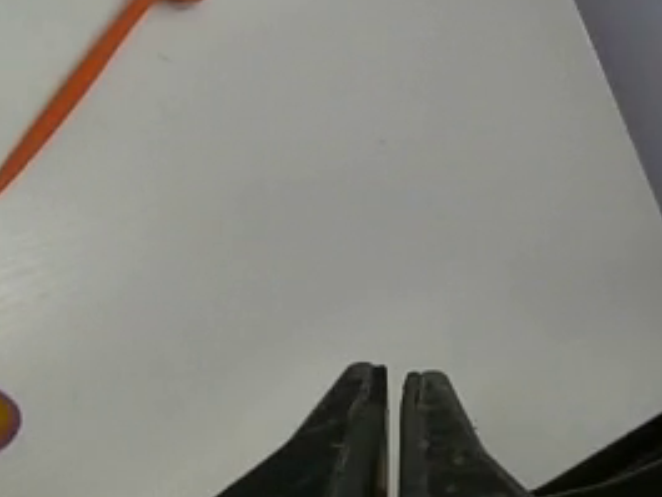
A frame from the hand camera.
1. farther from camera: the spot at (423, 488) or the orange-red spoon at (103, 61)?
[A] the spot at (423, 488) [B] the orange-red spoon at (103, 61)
[B]
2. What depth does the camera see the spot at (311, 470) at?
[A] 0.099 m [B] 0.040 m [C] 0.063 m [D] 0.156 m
[A]
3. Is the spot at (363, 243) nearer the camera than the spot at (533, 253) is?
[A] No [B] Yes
[B]
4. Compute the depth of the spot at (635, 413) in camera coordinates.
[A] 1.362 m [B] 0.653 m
[B]
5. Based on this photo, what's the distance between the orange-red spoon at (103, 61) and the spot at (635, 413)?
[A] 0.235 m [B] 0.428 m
[B]
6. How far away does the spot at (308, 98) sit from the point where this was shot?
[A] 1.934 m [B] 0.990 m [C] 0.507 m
[C]
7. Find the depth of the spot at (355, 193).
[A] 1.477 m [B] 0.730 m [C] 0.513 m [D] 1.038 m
[C]
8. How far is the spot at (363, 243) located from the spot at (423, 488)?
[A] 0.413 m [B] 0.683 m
[A]
